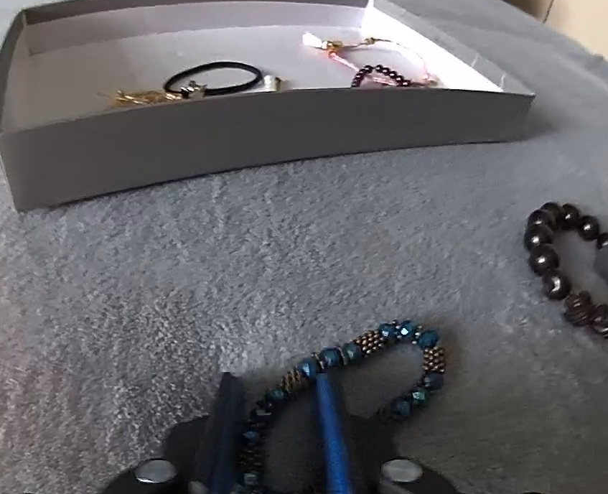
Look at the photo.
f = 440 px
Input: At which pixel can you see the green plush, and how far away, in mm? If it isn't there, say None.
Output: None
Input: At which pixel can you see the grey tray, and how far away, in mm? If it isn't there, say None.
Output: 252,139, 172 millimeters
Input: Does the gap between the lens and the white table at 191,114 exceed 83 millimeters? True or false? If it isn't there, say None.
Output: None
